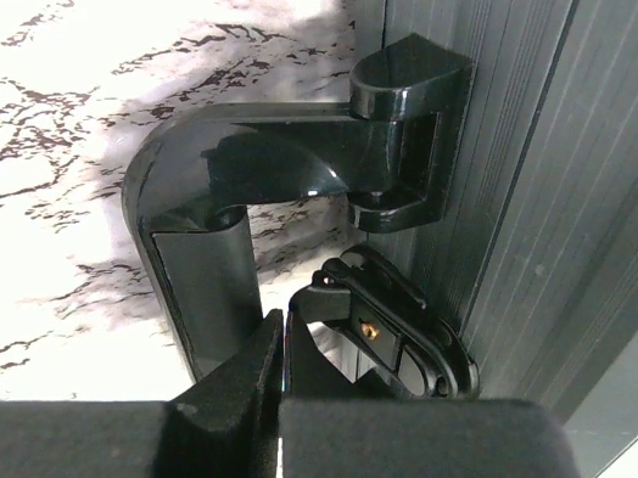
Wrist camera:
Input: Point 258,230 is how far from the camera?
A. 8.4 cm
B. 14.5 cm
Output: B.
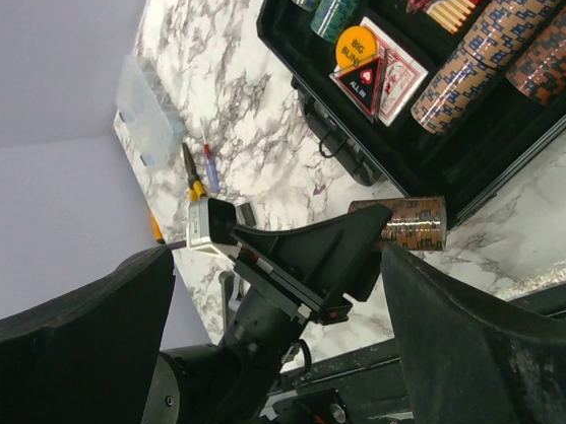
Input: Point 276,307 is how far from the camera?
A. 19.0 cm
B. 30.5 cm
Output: B.
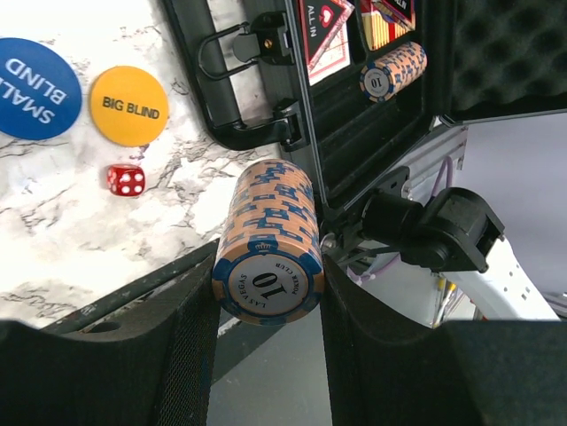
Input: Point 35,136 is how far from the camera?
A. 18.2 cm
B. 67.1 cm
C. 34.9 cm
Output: A.
